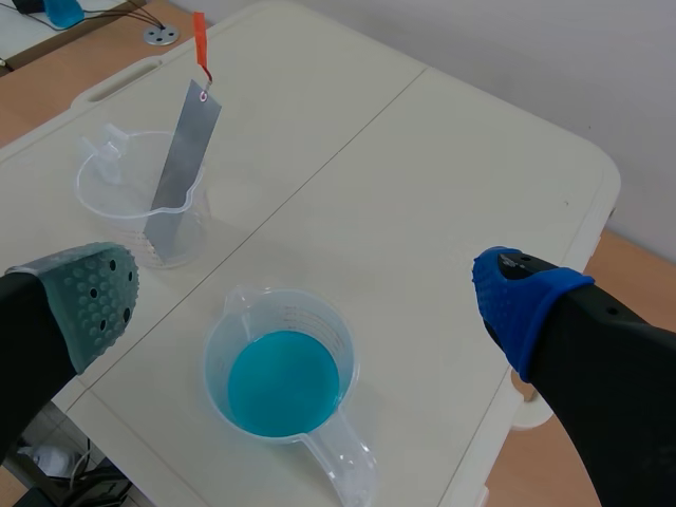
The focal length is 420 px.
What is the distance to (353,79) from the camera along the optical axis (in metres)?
0.517

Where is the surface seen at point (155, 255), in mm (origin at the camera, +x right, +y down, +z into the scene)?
(-157, 3, 343)

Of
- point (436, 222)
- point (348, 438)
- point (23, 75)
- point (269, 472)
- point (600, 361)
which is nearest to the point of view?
point (600, 361)

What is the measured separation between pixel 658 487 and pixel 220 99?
0.511 m

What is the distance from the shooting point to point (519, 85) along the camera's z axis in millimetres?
632

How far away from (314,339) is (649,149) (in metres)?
0.582

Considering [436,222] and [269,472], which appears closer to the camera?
[269,472]

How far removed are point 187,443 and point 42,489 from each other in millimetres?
315

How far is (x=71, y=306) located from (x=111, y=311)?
13 millimetres

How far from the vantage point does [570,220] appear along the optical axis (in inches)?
16.76

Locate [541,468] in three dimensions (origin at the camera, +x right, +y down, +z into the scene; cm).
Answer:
(22.6, 25.0, 46.9)

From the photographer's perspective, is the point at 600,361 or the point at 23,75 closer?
the point at 600,361

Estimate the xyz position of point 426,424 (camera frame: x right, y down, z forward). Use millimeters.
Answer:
(62, 132, 314)

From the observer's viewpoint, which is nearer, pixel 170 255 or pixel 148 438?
pixel 148 438

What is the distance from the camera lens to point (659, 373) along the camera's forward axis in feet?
0.204

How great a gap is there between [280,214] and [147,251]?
125 millimetres

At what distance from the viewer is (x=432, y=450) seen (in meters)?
0.305

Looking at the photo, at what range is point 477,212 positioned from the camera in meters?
0.422

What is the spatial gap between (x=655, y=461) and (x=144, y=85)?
560 mm

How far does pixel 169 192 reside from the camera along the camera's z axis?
0.343 meters

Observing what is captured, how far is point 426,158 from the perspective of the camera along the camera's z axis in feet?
1.494

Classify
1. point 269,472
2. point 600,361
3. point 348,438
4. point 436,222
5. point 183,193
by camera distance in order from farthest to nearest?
point 436,222, point 183,193, point 269,472, point 348,438, point 600,361

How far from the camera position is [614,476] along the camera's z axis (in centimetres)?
7.0
